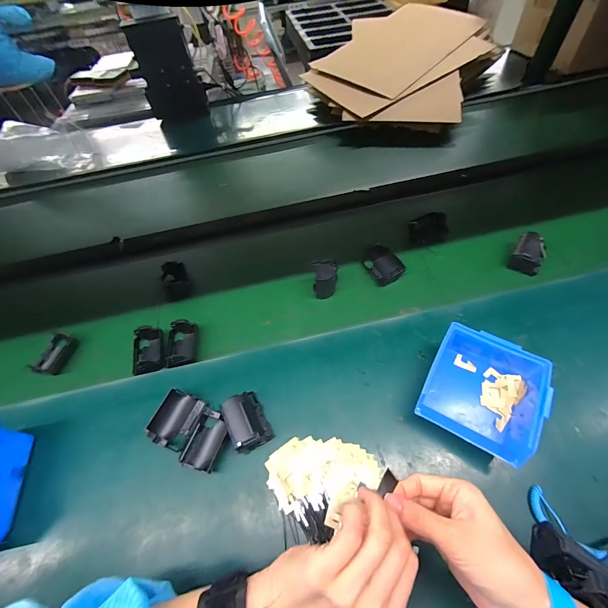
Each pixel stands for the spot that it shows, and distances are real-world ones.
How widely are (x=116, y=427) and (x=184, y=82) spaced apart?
1.005 metres

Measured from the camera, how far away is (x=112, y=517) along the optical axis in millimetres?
383

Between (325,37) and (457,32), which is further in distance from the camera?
(325,37)

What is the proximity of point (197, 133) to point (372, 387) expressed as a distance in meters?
1.059

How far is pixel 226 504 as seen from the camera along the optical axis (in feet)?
1.240

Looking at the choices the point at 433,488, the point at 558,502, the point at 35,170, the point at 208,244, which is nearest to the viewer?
the point at 433,488

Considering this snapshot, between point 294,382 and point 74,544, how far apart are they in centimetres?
32.9

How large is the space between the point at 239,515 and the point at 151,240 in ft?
1.911

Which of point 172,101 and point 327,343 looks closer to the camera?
point 327,343

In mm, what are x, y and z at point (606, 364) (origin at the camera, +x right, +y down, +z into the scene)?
(424, 85, 418)

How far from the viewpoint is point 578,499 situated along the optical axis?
0.346m

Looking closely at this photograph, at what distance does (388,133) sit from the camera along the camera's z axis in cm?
84.1

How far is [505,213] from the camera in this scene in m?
1.063

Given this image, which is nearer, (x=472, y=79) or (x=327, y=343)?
(x=327, y=343)

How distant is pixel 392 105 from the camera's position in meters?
0.817

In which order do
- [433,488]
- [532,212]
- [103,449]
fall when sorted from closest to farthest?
[433,488] → [103,449] → [532,212]

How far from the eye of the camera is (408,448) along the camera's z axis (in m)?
0.388

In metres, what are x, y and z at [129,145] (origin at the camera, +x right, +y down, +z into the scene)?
(-0.601, -0.547, 1.052)

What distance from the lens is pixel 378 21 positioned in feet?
3.270

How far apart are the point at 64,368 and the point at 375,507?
54.2 cm

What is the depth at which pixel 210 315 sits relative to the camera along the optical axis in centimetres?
58.1

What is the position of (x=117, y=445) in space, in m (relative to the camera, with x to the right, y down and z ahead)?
(-0.261, 0.198, 0.429)

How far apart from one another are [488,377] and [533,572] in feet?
0.803
